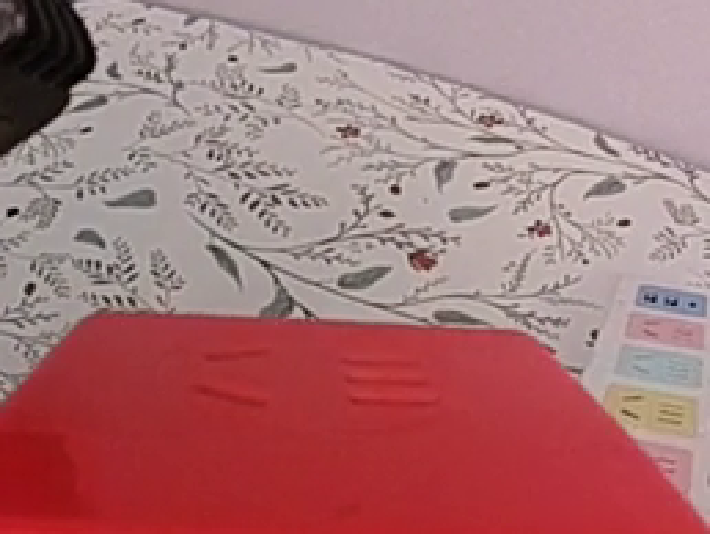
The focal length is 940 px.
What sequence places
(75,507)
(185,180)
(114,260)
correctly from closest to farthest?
(75,507)
(114,260)
(185,180)

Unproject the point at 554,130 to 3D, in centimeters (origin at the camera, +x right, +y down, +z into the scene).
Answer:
(13.0, -9.0, 60.2)

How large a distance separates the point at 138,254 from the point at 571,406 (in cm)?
44.8

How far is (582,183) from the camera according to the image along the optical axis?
56.2 cm

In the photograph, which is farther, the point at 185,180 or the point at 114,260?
the point at 185,180

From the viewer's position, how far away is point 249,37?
688 mm

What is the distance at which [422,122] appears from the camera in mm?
605

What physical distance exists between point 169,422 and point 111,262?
448 mm

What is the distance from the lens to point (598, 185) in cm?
56.1

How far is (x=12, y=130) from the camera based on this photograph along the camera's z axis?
102 millimetres

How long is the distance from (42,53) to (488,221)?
0.452 m

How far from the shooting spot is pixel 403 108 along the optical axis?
615 mm

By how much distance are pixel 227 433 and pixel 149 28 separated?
0.677 metres

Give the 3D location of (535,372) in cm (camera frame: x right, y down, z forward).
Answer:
(1.8, 1.1, 9.4)

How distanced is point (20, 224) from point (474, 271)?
0.860ft

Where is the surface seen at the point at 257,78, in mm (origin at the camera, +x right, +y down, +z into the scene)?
(-66, -131, 643)

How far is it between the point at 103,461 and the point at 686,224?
1.704 feet

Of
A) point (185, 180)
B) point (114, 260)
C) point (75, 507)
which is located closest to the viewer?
point (75, 507)

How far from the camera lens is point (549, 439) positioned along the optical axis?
0.245 feet

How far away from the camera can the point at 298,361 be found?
9.4 cm

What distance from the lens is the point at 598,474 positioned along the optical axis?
0.223ft
